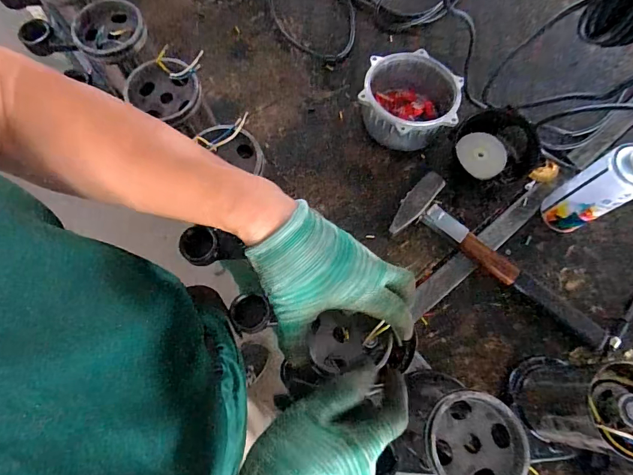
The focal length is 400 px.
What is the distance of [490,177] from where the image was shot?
0.647 meters

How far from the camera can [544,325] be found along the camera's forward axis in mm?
588

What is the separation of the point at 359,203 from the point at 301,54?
31.8cm

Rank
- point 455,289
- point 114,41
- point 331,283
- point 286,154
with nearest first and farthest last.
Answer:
point 331,283 → point 114,41 → point 455,289 → point 286,154

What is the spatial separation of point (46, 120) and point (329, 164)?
0.430 m

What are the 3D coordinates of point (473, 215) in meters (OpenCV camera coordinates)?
(0.252, -0.035, 0.645)

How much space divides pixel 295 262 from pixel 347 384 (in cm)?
10.1

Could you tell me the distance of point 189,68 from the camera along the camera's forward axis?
0.471 m

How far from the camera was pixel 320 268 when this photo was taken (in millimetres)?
317

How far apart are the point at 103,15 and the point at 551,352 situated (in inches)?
30.18

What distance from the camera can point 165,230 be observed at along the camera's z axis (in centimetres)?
58.9

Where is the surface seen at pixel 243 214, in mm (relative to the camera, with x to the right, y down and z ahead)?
(-57, -18, 314)

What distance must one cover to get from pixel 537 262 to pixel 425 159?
0.239 m

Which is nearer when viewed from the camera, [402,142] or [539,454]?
[539,454]

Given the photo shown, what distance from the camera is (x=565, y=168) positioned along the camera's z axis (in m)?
0.677

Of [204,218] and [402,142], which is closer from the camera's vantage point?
[204,218]

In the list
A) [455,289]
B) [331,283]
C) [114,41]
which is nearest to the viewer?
[331,283]

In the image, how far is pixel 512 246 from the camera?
2.063 feet

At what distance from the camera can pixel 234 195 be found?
319mm

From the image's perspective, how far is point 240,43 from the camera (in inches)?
30.42

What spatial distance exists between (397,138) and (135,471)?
0.552 m

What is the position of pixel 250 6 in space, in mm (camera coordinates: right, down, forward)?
(-128, -451, 787)

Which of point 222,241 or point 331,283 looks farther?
point 222,241
